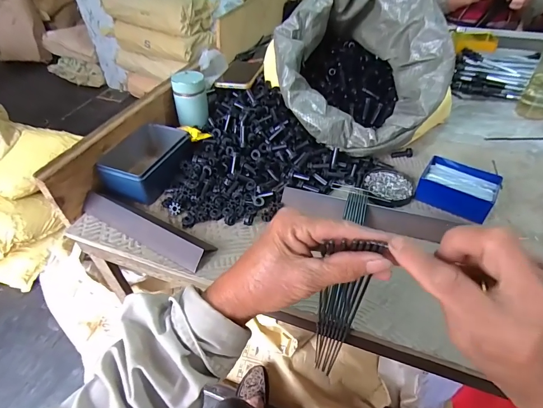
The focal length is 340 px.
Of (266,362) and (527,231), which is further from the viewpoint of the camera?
(266,362)

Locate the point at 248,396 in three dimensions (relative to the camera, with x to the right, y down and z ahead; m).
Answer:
(-0.063, 0.523, 0.916)

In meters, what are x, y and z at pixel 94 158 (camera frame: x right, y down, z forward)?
(-0.289, -0.073, 0.549)

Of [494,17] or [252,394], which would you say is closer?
[252,394]

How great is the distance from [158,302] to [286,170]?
374 millimetres

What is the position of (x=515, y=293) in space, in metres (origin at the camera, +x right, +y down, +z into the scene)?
(0.123, 0.045, 0.171)

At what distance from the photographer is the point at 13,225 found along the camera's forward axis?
1.389 metres

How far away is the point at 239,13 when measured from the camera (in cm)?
91.1

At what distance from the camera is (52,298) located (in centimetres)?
79.1

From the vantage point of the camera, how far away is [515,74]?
847mm

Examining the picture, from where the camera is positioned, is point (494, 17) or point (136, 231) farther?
point (494, 17)

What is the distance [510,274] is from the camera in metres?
0.172

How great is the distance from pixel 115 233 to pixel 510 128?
2.773 feet

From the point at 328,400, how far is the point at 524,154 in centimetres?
81.2

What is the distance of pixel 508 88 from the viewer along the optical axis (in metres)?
0.853

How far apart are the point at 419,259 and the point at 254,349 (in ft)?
3.199

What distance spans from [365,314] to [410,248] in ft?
0.776

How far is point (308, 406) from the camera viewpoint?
964 mm

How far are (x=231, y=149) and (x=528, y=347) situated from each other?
0.519 m

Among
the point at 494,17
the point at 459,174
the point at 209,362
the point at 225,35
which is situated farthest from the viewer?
the point at 494,17

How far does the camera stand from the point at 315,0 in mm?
647

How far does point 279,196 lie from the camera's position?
55.7 cm

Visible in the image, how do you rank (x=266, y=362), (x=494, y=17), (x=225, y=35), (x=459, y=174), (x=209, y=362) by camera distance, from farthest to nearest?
1. (x=494, y=17)
2. (x=266, y=362)
3. (x=225, y=35)
4. (x=459, y=174)
5. (x=209, y=362)
